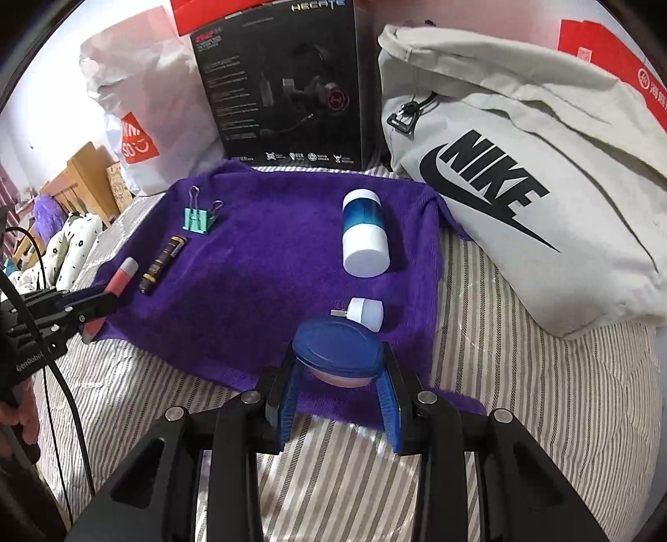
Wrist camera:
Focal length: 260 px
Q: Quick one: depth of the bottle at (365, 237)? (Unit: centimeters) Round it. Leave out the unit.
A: 19
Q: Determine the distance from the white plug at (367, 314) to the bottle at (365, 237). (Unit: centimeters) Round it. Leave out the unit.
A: 6
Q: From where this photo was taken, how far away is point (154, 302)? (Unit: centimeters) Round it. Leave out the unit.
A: 21
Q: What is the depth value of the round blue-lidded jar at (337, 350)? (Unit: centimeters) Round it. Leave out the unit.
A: 10
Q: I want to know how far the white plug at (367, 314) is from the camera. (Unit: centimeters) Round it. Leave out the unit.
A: 17
